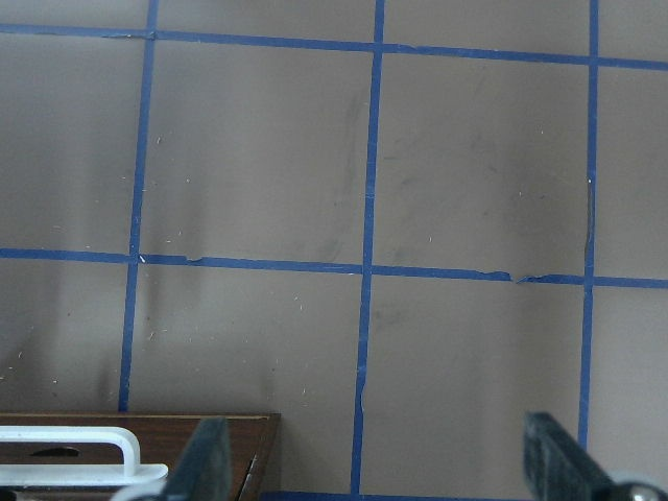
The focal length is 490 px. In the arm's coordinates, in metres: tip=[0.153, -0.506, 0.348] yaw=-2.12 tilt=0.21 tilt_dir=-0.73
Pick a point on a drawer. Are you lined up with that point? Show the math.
Drawer: at (137, 463)
Where the gripper would land: (339, 340)
Offset right in the picture ≈ -0.157 m
Offset up in the picture ≈ -0.077 m
Picture right, in the arm's axes = (cos(yaw), sin(yaw)) = (cos(-2.12), sin(-2.12)) = (-0.522, -0.853)
Picture up, in the arm's axes = (-sin(yaw), cos(yaw)) = (0.853, -0.522)
Move = offset right × picture right + offset up × picture up = -0.157 × (-0.522, -0.853) + (-0.077) × (0.853, -0.522) = (0.016, 0.174) m
Target = tip + move = (0.153, -0.506) + (0.016, 0.174) = (0.169, -0.332) m
Length of the move = √(0.016² + 0.174²) = 0.175 m
Lined up (within 0.02 m)? 0.175 ≥ 0.02, so no
